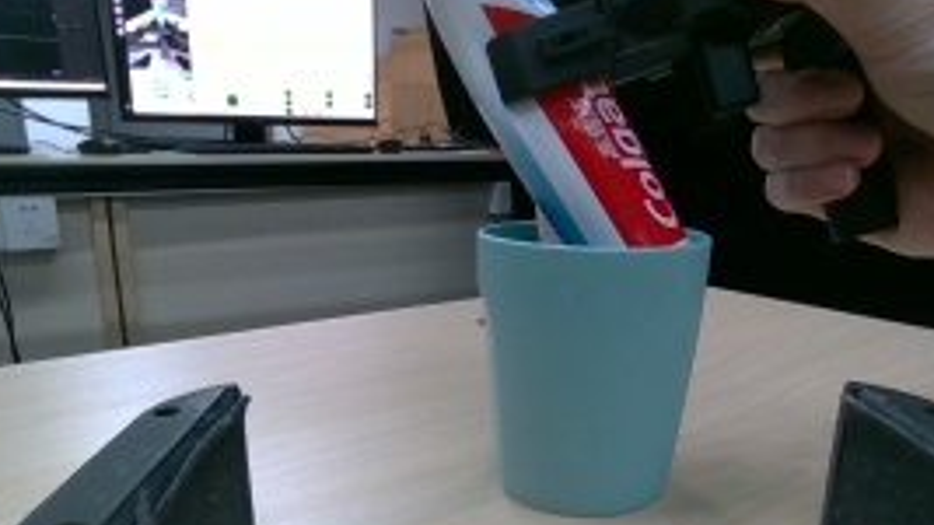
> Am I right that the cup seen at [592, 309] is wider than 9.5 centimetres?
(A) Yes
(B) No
(B)
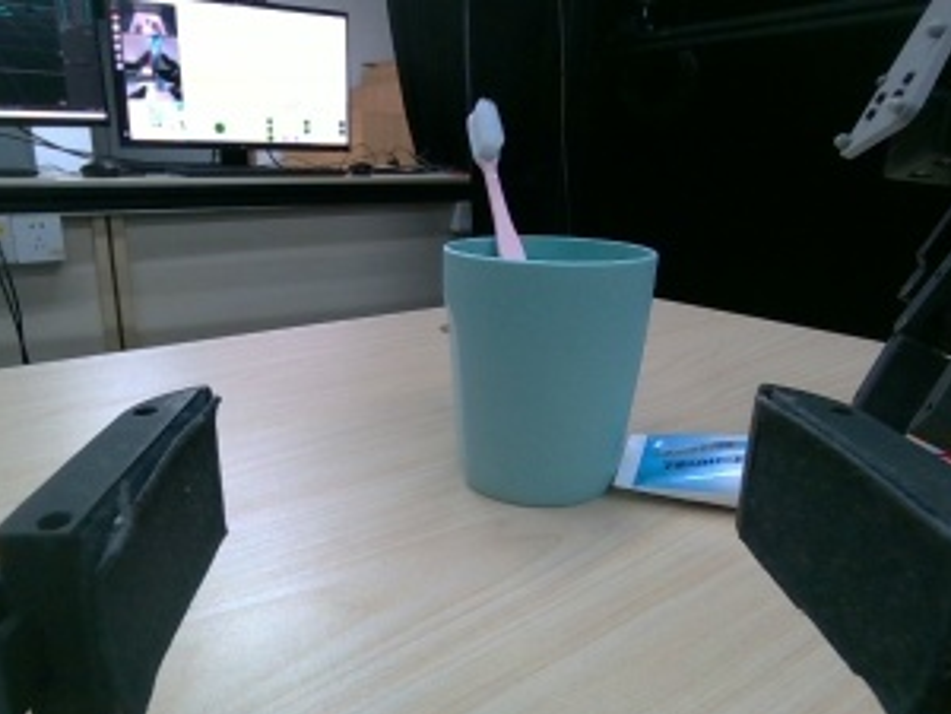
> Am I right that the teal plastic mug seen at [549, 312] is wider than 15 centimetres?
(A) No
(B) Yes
(A)
